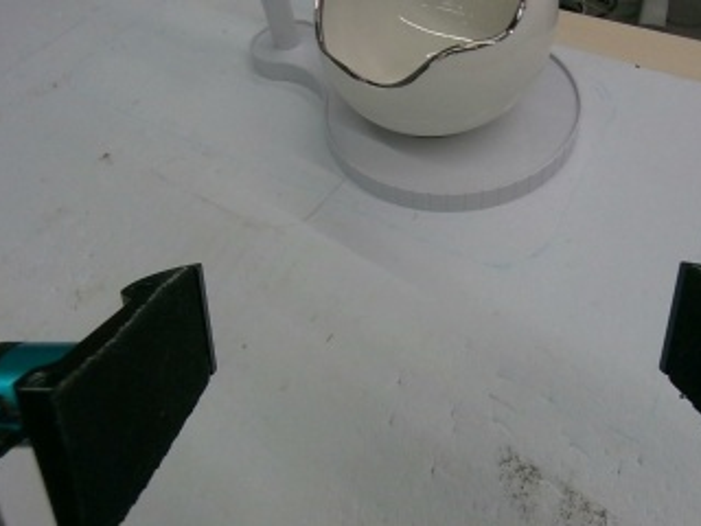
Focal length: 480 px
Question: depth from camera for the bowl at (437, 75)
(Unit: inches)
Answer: 8.8 inches

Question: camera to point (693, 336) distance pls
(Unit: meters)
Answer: 0.082 meters

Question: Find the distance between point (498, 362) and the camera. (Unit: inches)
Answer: 8.8 inches

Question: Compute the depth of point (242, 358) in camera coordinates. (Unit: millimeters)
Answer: 246 millimeters

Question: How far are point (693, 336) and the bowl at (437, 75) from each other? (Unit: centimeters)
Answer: 17.6 centimeters

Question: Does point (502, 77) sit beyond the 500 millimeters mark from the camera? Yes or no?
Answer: no

